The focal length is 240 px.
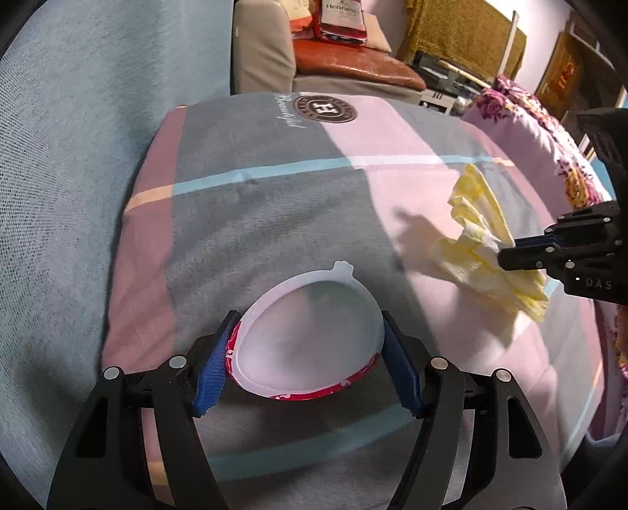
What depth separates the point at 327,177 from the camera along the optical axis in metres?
0.20

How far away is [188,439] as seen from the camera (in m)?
0.04

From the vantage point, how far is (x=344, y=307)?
0.11 metres

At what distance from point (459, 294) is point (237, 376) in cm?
16.1

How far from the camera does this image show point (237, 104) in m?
0.26

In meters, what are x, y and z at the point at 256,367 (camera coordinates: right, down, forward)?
(-0.021, 0.047, 0.092)

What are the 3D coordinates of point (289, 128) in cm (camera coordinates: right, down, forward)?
(-1.9, -13.7, 23.5)

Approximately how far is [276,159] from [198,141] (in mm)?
89

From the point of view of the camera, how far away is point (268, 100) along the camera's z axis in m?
0.26

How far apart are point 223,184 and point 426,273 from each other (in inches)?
6.74

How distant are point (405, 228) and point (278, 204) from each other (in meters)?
0.10

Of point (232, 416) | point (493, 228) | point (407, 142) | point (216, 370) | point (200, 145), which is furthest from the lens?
point (407, 142)

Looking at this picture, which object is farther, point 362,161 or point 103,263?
point 362,161

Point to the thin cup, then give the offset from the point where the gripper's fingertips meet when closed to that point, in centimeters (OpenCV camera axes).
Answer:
[308,346], offset (0.1, 0.6, -2.9)

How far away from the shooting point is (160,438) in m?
0.04

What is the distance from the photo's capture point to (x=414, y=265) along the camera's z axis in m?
0.16

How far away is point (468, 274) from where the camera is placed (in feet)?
0.51

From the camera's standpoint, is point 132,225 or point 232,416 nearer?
point 232,416
